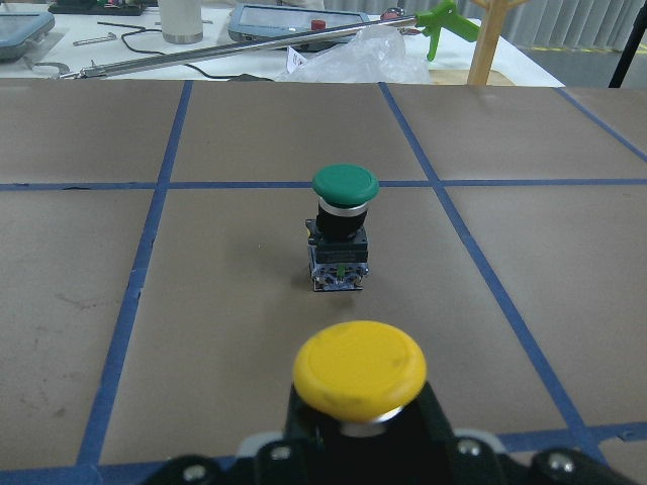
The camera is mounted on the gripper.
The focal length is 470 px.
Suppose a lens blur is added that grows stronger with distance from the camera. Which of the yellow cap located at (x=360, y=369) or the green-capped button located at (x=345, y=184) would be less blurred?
the yellow cap
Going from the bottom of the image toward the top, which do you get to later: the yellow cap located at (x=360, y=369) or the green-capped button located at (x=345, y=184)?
the green-capped button
